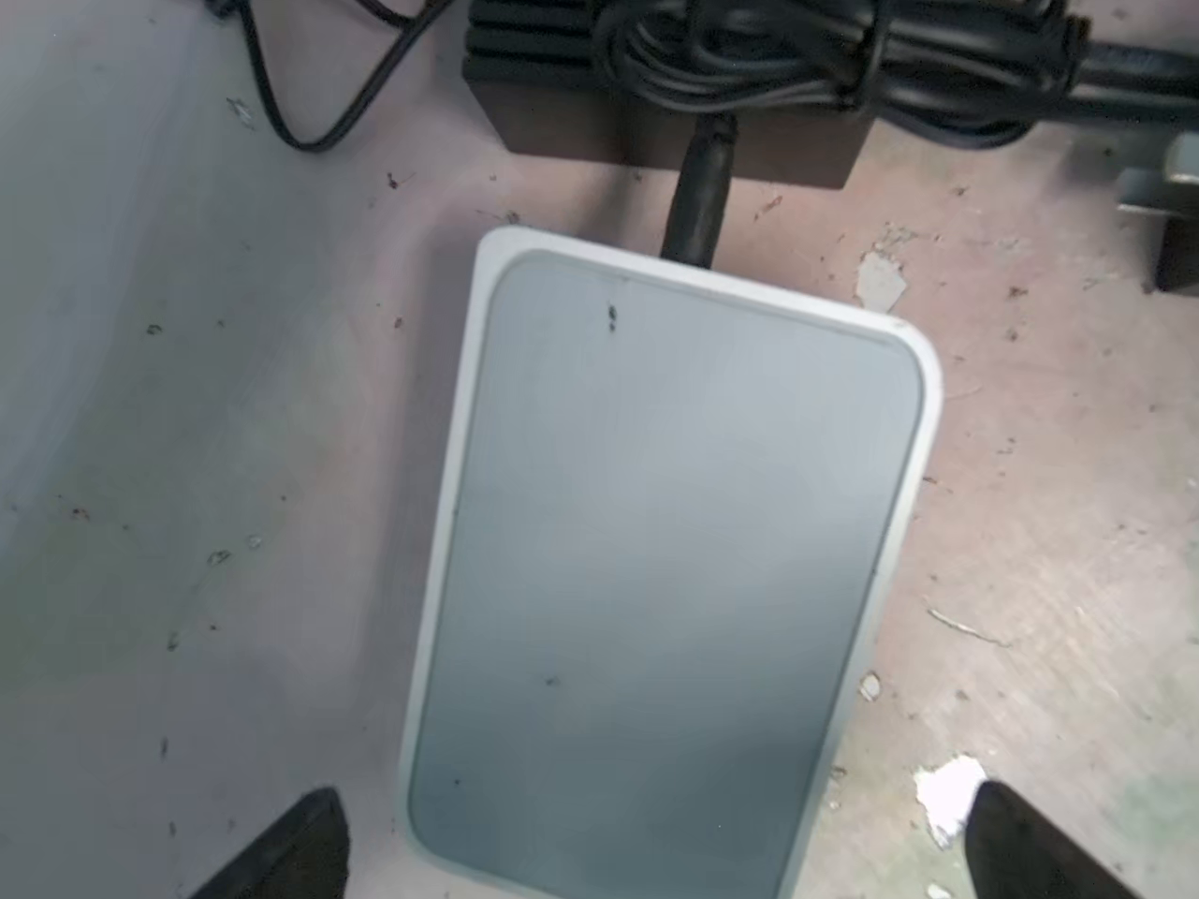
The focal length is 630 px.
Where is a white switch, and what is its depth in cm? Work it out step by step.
Position in the image: (672, 576)
Endpoints: (433, 540), (870, 650)
Apparent size = sqrt((870 - 433)^2 + (650 - 540)^2) = 451 px
Actual size: about 7.1 cm
Depth = focal length * actual size / apparent size = 630 * 7.1 / 451 = 9.9 cm
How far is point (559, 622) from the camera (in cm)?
10.2
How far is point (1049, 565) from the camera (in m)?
0.12
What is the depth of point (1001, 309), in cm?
12.1
